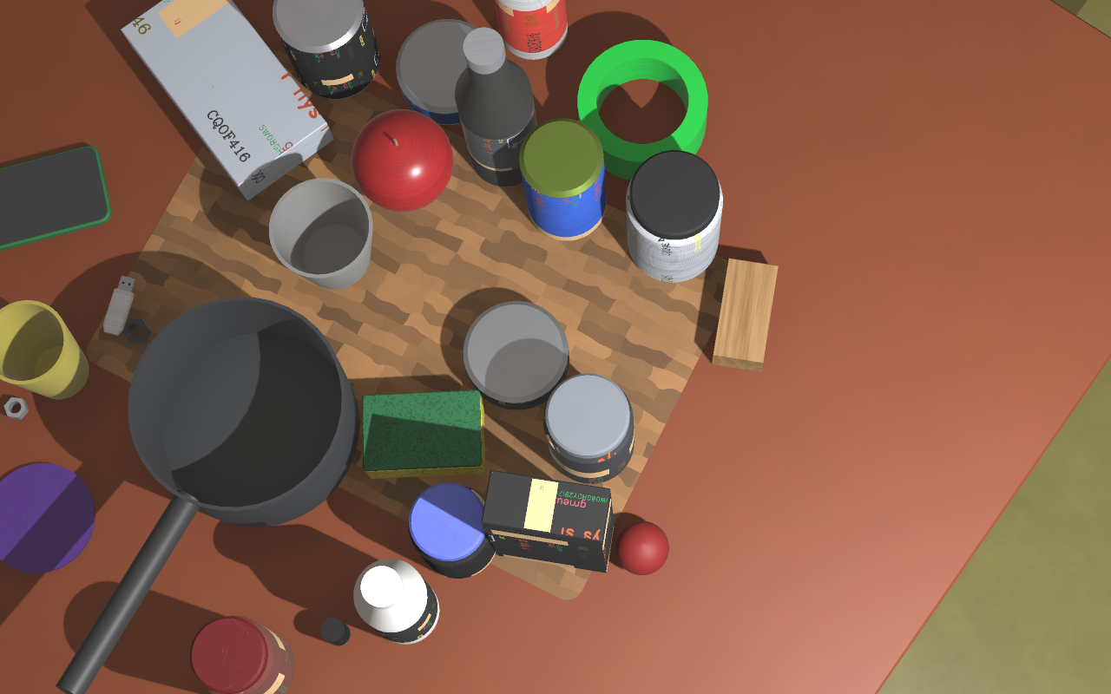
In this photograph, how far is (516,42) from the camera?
1.673 meters

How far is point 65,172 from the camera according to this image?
5.543ft

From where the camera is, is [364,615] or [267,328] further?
[267,328]

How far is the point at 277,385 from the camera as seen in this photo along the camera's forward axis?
1.639m

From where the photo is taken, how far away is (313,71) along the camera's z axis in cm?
164.1

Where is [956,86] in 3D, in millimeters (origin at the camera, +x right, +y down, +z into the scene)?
(337, -220, 1680)

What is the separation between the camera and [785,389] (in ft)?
5.326

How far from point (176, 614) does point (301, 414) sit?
0.189 meters

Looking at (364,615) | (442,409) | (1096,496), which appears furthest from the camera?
(1096,496)

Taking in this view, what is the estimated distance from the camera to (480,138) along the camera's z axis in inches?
61.77

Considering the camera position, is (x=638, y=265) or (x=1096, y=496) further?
(x=1096, y=496)

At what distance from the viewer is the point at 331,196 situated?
162.5 centimetres

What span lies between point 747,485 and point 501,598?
0.714 ft

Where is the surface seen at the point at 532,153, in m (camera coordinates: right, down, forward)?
(-0.018, -0.151, 1.554)

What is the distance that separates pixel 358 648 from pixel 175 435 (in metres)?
0.233

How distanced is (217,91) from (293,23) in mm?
107

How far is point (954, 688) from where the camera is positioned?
2.251 metres

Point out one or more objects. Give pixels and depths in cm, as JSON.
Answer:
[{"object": "sponge", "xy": [423, 434], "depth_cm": 158.7}, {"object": "jar", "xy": [450, 530], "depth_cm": 150.7}]
